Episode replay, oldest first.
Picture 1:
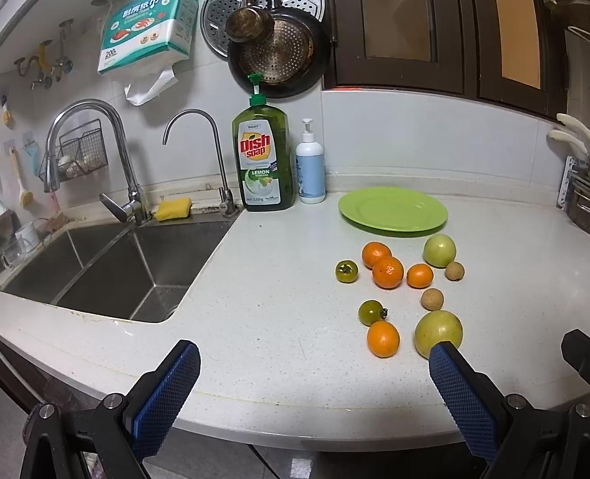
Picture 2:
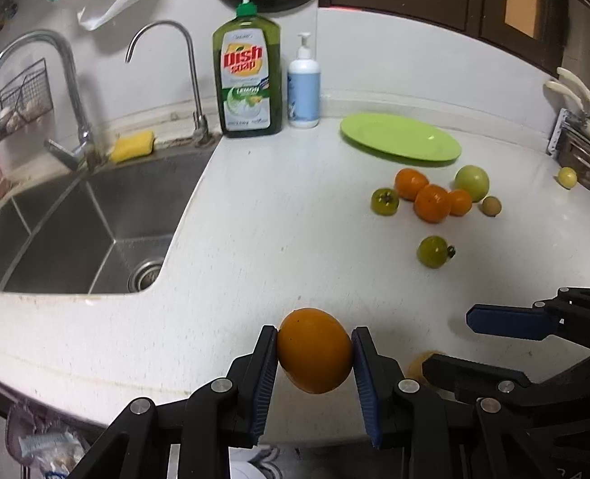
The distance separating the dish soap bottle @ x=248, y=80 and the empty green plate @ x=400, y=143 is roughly 27.9 cm.
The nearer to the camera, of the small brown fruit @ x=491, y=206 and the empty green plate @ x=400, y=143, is the small brown fruit.
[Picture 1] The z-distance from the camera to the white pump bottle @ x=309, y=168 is 57.4 cm.
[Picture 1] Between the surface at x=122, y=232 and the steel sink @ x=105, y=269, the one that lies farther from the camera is the surface at x=122, y=232.
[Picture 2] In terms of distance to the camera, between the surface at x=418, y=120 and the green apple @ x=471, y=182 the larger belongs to the surface at x=418, y=120.
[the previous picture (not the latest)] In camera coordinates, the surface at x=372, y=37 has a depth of 55.2 cm.
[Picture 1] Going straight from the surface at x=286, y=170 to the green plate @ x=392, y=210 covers 23.5 cm.
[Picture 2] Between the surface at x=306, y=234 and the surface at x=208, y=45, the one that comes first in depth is the surface at x=306, y=234.
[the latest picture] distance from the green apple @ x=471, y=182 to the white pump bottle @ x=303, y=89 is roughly 32.1 cm
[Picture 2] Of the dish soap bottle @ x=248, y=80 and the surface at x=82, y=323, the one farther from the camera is the dish soap bottle @ x=248, y=80.
